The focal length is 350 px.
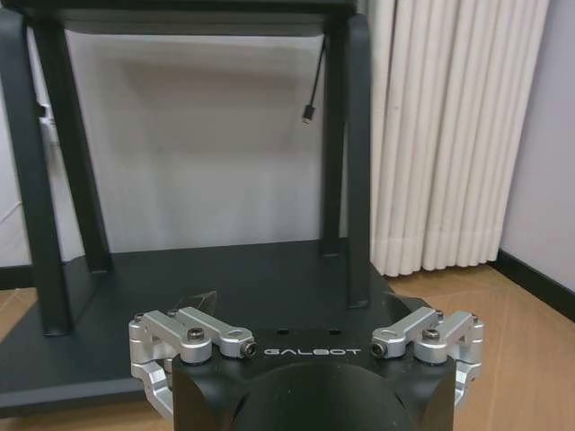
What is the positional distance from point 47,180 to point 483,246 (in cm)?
96.2

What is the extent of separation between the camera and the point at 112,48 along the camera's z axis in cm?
73.0

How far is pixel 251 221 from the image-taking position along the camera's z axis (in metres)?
0.929

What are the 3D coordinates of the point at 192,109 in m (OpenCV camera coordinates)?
(-0.204, -0.248, 0.803)

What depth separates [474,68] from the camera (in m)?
0.732

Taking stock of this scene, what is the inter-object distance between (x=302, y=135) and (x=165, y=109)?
1.065ft

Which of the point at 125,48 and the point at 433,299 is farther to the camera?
the point at 433,299

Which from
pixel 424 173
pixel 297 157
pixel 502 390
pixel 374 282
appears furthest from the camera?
pixel 297 157

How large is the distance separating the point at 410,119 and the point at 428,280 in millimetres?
415

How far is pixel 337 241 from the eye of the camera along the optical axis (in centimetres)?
82.8

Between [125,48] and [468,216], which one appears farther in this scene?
[468,216]

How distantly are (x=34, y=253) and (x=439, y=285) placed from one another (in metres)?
0.862

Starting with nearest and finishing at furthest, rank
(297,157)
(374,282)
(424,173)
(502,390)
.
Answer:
1. (502,390)
2. (374,282)
3. (424,173)
4. (297,157)

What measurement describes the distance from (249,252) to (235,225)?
101 mm

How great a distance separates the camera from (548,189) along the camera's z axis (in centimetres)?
78.6

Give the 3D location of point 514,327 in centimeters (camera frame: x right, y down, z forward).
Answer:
(48.9, 22.9, 73.2)

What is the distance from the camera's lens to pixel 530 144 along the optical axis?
81.8 cm

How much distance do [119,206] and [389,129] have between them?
652 millimetres

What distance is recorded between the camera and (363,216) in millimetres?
612

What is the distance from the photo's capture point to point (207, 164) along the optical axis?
2.802 feet

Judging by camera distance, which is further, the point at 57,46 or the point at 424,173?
the point at 424,173

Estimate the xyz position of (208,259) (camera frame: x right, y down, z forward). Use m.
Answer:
(-0.172, 0.097, 0.826)

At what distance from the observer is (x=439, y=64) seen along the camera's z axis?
0.718 m
